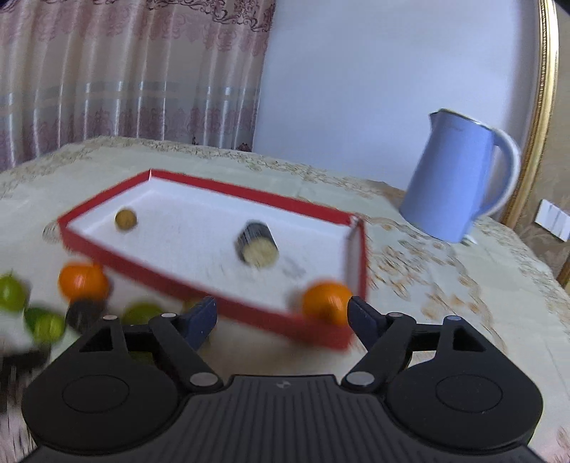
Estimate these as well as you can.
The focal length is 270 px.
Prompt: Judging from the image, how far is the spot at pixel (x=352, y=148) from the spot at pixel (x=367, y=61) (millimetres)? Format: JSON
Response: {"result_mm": 399}

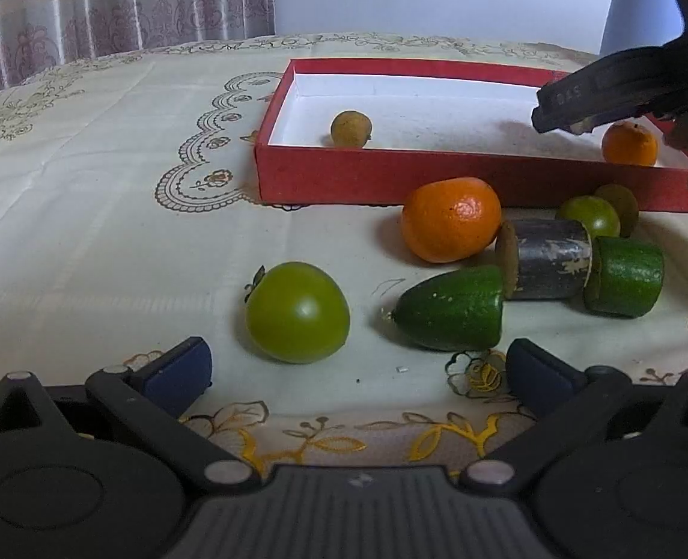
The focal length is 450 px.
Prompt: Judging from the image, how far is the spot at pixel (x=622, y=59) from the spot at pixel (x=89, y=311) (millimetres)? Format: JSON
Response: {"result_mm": 264}

